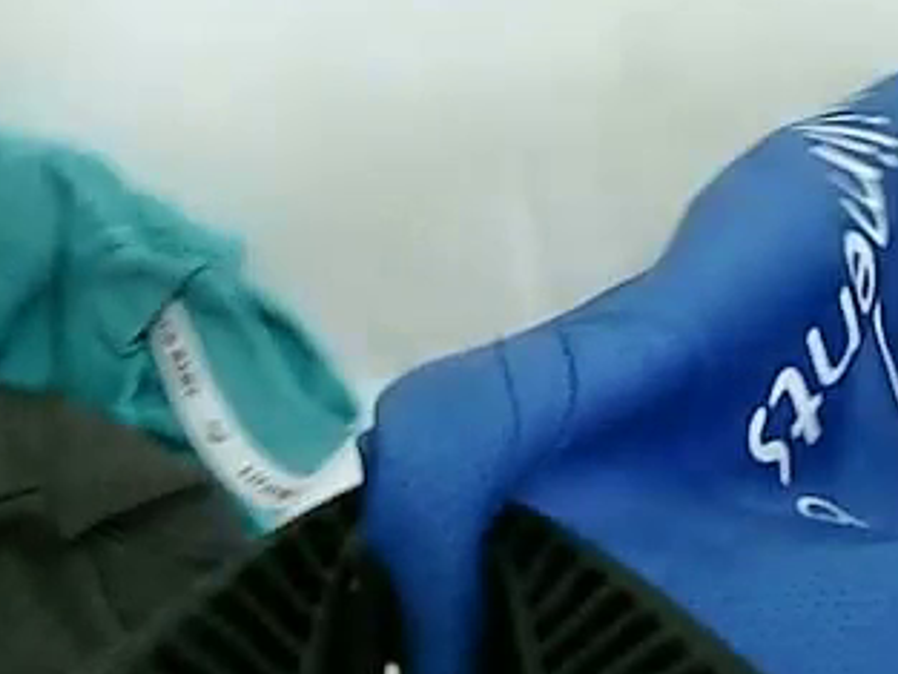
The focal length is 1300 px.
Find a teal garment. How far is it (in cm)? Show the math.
Location: (35, 268)
Endpoints: (58, 390), (134, 189)
Size in pixels = √((134 − 58)² + (390 − 189)²) = 215 px
Actual size ≈ 4.9 cm
Distance from the camera = focal length × actual size ÷ size in pixels = 1300 × 4.9 ÷ 215 = 29.6 cm
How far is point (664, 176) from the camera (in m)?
0.29
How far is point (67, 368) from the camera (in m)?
0.30
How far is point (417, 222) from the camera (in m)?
0.30
